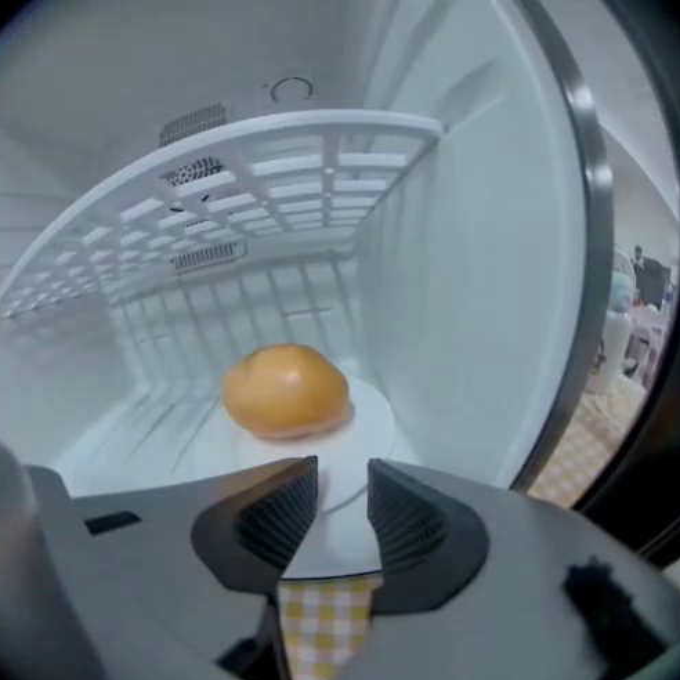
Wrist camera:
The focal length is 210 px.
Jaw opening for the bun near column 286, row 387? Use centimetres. About 6 centimetres, judging by the image.
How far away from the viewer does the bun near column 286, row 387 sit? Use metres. It's about 0.12 metres away.
